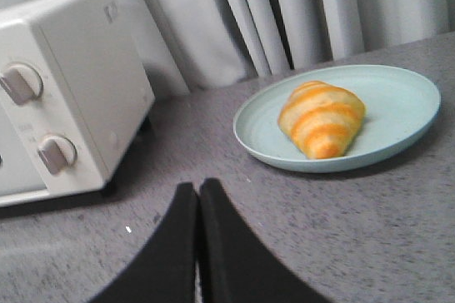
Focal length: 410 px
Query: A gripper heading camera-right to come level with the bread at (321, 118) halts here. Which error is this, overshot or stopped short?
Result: stopped short
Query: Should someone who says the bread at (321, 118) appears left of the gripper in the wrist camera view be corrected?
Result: yes
